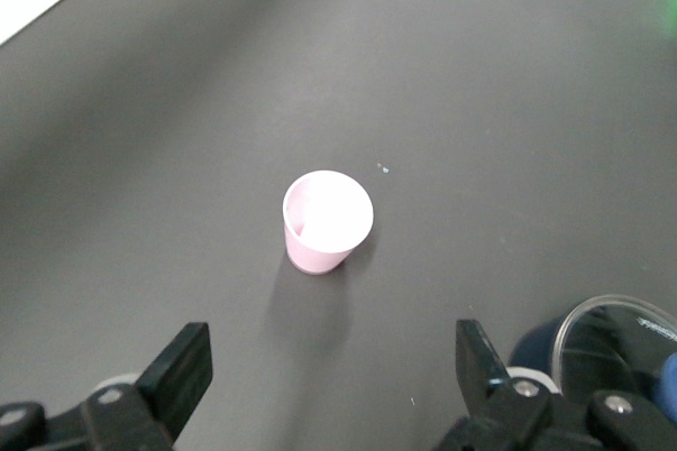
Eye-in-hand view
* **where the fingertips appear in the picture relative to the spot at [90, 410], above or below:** above
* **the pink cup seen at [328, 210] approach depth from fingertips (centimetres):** 24.9
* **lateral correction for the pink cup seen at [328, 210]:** left
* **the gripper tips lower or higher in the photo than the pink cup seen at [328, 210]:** lower
